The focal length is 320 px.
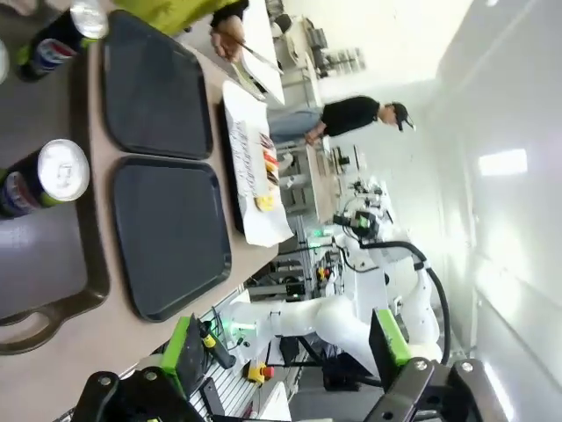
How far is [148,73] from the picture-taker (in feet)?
1.645

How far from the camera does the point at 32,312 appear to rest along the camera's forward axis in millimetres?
250

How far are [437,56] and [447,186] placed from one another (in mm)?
1863

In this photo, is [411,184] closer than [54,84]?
No

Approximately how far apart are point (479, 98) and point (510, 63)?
71.4cm

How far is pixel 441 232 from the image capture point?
14.512 feet

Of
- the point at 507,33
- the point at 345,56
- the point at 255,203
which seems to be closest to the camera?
the point at 255,203

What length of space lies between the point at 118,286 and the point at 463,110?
383.2 cm

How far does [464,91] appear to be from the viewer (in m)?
2.978

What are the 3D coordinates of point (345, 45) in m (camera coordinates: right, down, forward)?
(0.852, -2.647, 4.055)

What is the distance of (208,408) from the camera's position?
78.8cm

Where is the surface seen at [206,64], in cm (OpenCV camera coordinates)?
(-20.8, -42.0, 73.1)

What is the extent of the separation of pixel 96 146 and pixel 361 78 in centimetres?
467.7

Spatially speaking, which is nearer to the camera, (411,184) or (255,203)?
(255,203)

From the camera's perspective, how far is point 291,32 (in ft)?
10.244

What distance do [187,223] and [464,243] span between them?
12.685ft

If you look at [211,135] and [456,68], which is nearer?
[211,135]

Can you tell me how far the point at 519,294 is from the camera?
2.317 m

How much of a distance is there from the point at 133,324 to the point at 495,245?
3.364m

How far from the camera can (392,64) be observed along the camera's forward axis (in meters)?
4.030

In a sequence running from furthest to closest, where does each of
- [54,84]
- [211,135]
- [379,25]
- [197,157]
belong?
[379,25] > [211,135] > [197,157] > [54,84]

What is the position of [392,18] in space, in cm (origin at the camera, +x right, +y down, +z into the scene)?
(145.2, -285.2, 353.3)

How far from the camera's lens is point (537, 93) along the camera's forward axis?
1.710 meters
